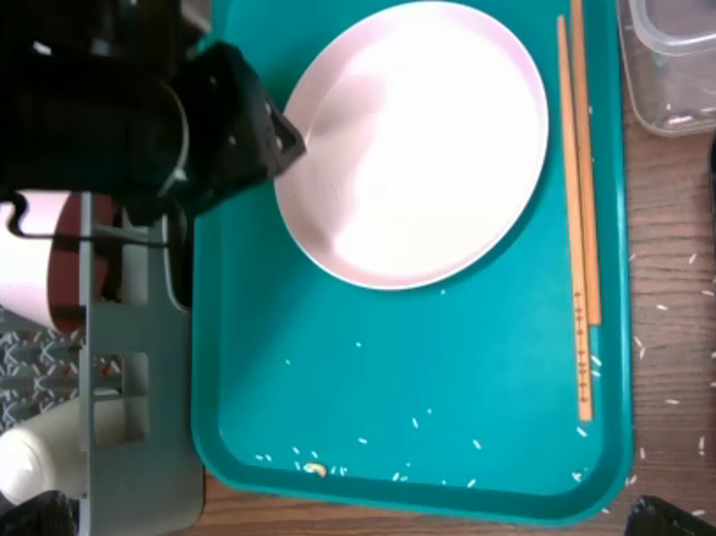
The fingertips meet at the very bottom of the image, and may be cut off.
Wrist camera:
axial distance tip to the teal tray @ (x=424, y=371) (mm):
249
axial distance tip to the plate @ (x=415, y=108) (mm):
328
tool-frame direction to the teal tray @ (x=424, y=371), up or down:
down
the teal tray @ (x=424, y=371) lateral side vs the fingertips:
right
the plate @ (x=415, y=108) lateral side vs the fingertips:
right
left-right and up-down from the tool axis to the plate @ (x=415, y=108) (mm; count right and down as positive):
44, -39
